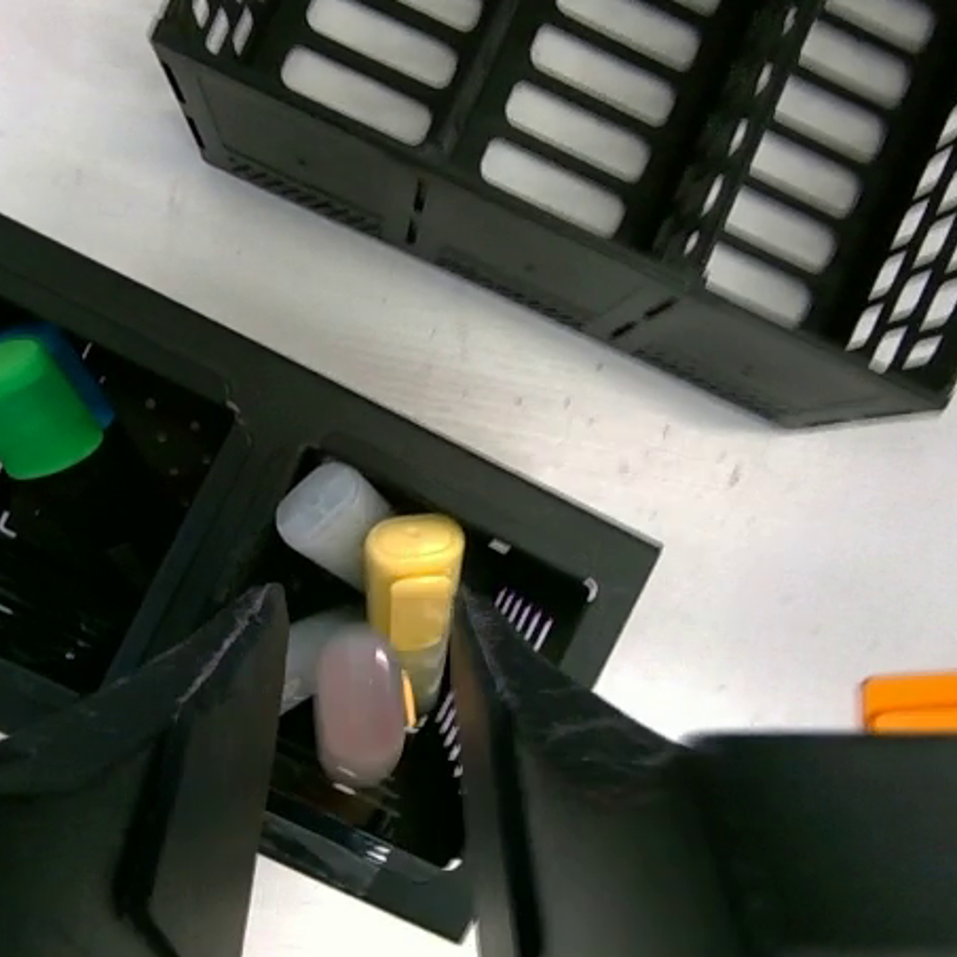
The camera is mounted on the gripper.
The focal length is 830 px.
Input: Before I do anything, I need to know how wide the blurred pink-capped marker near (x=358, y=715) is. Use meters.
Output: Roughly 0.022 meters
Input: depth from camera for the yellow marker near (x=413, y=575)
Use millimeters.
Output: Roughly 193 millimeters
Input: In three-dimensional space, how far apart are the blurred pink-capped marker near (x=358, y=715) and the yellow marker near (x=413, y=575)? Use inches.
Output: Roughly 1.4 inches
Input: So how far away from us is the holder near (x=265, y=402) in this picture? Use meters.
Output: Roughly 0.189 meters
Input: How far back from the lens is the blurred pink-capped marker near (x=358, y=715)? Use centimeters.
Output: Roughly 19.6 centimeters
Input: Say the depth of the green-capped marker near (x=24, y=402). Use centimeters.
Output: Roughly 20.0 centimeters
